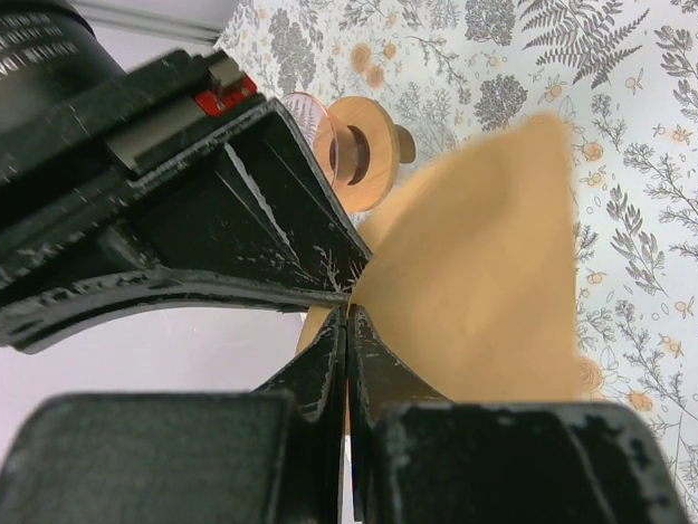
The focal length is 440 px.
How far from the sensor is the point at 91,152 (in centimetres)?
11.4

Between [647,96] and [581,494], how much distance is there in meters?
0.46

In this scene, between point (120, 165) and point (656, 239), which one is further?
point (656, 239)

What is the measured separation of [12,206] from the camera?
107mm

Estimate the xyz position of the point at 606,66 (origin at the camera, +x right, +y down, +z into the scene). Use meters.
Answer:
(0.241, -0.183, 0.401)

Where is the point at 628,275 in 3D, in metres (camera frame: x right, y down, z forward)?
(0.271, 0.013, 0.418)

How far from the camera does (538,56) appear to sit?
0.44 m

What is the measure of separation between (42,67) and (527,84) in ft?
1.49

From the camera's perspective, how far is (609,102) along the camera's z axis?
15.93 inches

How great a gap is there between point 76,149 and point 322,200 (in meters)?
0.07

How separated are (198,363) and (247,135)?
2.068 feet

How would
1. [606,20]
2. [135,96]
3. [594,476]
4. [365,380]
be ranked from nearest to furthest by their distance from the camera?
[594,476] < [365,380] < [135,96] < [606,20]

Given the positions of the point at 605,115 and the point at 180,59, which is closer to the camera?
the point at 180,59

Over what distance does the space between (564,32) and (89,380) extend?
714mm

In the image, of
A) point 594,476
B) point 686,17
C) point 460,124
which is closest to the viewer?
point 594,476

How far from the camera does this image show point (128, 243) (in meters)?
0.12

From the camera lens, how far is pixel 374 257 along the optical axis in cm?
16.2

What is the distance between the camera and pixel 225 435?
0.105 ft

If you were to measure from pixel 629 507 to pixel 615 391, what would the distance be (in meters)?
0.50

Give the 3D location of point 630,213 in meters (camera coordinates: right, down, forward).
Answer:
(0.267, -0.045, 0.408)

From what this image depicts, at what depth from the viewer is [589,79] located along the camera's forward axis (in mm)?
414

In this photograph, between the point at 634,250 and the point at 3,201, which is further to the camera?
the point at 634,250

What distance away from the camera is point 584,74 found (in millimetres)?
415
